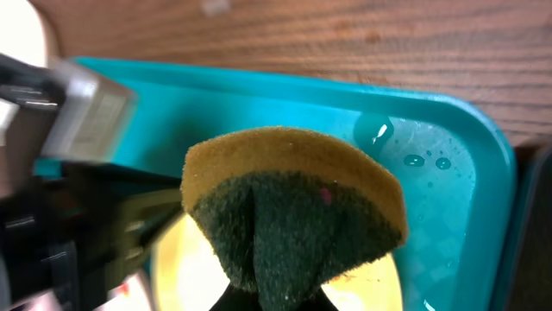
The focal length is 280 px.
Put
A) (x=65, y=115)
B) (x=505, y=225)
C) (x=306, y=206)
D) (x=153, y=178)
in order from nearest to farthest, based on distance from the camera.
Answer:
1. (x=306, y=206)
2. (x=65, y=115)
3. (x=505, y=225)
4. (x=153, y=178)

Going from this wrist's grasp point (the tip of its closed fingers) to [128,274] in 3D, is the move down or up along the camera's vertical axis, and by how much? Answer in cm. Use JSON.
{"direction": "down", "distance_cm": 3.8}

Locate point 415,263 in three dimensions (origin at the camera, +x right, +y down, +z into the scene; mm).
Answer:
(90, 69, 176)

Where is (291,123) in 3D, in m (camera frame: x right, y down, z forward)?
(0.014, -0.023, 0.210)

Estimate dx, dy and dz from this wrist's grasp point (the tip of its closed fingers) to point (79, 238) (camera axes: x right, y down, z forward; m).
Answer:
(-0.086, 0.002, 0.029)

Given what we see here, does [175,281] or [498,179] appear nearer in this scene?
[498,179]

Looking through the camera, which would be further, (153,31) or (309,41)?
(153,31)

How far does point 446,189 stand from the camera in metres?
0.171

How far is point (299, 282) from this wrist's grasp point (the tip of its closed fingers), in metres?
0.032

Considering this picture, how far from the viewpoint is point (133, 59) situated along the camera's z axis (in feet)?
0.911

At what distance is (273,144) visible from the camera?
3.04 inches

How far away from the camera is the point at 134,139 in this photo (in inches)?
10.61

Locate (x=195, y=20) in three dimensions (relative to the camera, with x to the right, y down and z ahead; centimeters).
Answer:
(-7.0, -12.0, 24.9)

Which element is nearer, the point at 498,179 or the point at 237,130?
the point at 498,179

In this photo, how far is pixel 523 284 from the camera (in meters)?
0.151

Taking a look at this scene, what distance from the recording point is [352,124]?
193 millimetres

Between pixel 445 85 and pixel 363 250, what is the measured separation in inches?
5.80

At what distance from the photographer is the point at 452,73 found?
0.564 feet

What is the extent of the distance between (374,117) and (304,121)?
4.9 cm

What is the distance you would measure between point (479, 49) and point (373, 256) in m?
0.162

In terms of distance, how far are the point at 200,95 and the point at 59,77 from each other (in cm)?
12.6

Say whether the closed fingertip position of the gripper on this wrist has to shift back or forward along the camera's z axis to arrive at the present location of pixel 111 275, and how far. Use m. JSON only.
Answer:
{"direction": "forward", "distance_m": 0.055}

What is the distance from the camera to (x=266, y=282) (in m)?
0.068

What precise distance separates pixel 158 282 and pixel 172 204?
7.8 cm

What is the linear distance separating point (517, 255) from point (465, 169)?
2.04 inches

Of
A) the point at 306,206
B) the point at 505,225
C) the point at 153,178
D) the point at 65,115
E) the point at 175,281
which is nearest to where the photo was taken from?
the point at 306,206

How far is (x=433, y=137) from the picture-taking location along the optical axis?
17.4 cm
